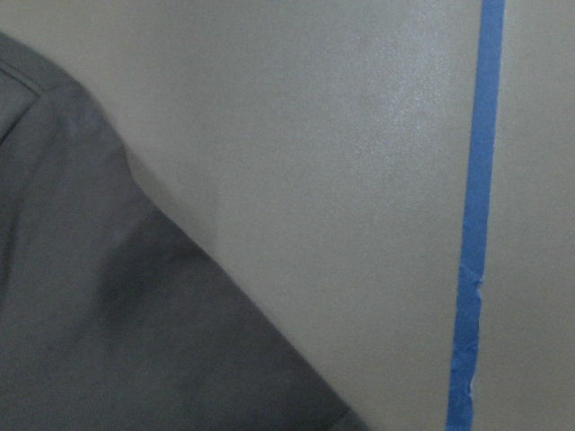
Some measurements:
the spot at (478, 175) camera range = 17.7 centimeters
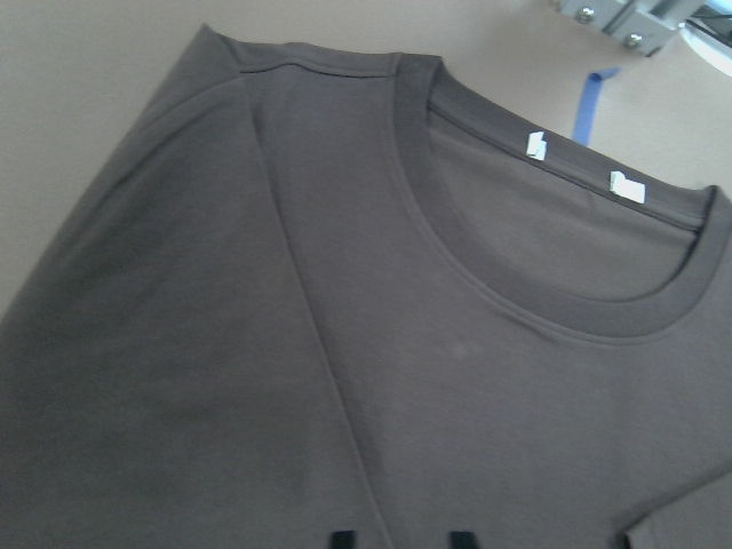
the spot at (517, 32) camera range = 29.2 centimeters
